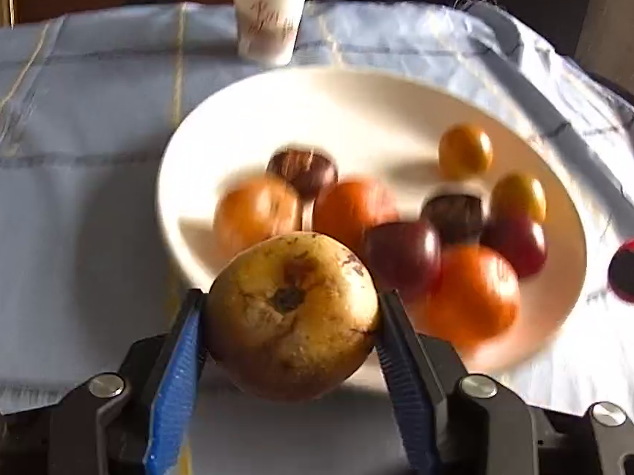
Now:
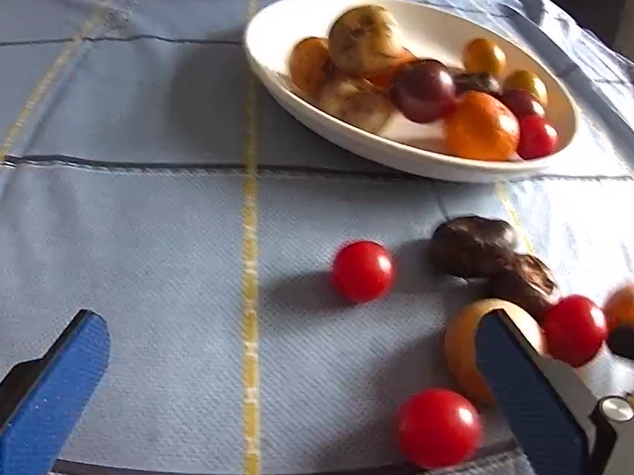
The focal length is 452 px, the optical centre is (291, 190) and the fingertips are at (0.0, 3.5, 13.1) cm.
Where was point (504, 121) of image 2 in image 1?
[502, 288]
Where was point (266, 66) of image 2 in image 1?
[183, 224]
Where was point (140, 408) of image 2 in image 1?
out of view
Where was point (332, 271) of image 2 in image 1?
out of view
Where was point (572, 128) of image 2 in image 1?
[582, 255]
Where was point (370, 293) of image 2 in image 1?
out of view
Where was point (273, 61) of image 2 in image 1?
[195, 207]
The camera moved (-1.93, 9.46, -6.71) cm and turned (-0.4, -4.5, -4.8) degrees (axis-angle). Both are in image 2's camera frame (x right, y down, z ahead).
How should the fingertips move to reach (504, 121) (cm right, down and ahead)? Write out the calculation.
Match in image 1: (502, 288)
Lens distortion: too large to triangulate
Depth by eye ≈ 24.2 cm
Right of the camera ≈ 12.5 cm
Down from the camera ≈ -4.1 cm
Offset = (right, down, depth) − fingertips = (12.5, -4.1, 24.2) − (0.0, 3.5, 13.1) = (12.5, -7.6, 11.1) cm
Between the fingers? no
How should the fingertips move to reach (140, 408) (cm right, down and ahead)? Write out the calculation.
Match in image 1: out of view, so can't triangulate
Depth by eye ≈ 15.0 cm
Right of the camera ≈ -5.7 cm
Down from the camera ≈ 8.3 cm
Offset = (right, down, depth) − fingertips = (-5.7, 8.3, 15.0) − (0.0, 3.5, 13.1) = (-5.7, 4.8, 1.9) cm
Between the fingers? no
